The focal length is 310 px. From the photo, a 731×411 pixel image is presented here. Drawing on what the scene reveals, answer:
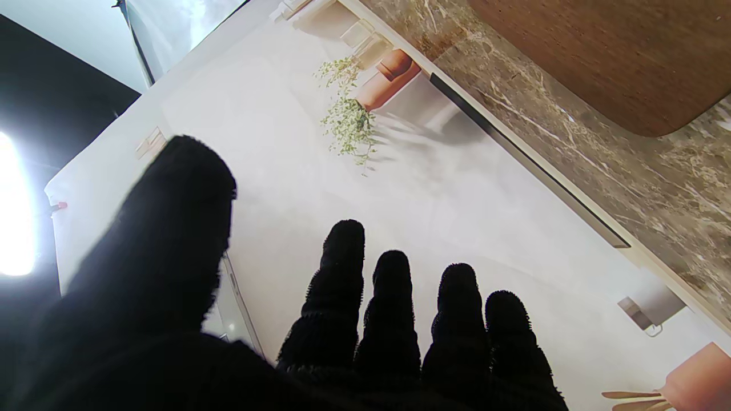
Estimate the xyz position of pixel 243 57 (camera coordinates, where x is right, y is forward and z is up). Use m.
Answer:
(-0.381, 0.948, 0.467)

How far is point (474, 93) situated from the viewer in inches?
20.37

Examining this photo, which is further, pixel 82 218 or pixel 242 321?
pixel 82 218

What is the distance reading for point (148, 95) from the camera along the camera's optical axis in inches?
42.50

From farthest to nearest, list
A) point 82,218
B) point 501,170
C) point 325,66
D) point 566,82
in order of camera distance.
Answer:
point 82,218 > point 325,66 > point 501,170 > point 566,82

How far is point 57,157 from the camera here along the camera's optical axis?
99.58 inches

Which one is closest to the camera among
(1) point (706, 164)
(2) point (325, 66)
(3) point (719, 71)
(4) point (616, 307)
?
(3) point (719, 71)

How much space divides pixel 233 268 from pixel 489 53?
0.685 metres

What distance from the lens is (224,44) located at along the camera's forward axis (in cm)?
100.2

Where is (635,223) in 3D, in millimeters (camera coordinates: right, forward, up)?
(329, 381, -16)

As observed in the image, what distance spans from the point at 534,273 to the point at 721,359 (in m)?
0.248

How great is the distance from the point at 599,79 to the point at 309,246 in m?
0.583

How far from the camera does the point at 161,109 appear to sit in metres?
1.033

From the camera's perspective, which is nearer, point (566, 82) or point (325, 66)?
point (566, 82)

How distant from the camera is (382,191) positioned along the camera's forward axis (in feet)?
2.229

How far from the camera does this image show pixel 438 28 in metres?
0.455

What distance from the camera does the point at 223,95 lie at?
0.937m

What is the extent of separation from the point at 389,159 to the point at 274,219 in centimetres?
31.1

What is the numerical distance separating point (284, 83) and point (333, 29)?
19.7 cm

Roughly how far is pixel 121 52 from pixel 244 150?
272.9 cm

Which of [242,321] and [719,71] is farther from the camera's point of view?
[242,321]

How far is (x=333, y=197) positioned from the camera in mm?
716

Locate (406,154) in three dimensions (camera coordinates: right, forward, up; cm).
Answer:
(8.4, 68.2, 12.3)
